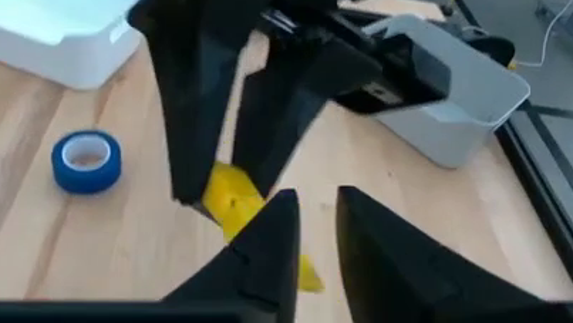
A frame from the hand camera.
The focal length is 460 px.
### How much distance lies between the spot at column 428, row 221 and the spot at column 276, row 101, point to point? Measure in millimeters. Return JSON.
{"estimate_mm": 355}

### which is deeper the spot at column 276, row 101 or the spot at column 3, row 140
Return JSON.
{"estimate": "spot at column 3, row 140"}

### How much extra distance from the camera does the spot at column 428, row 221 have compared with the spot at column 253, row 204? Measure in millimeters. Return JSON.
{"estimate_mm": 329}

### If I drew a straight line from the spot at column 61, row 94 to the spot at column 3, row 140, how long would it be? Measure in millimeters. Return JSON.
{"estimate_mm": 82}

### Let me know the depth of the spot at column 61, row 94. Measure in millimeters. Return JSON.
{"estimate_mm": 493}

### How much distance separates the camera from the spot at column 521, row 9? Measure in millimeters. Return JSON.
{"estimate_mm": 3044}

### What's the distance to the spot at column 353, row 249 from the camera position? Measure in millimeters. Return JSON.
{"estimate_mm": 90}

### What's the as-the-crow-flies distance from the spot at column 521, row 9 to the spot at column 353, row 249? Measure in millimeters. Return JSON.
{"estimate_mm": 3493}

